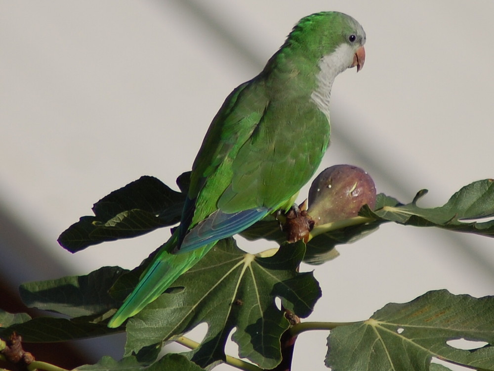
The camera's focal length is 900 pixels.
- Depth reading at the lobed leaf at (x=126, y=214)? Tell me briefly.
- 0.577 meters from the camera.
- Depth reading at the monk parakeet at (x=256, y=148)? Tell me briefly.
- 0.684 meters from the camera.
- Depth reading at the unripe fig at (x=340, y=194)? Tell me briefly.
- 0.593 meters from the camera.
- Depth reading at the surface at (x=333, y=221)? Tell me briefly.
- 0.591 meters from the camera.
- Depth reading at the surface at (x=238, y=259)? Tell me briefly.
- 0.574 meters from the camera.
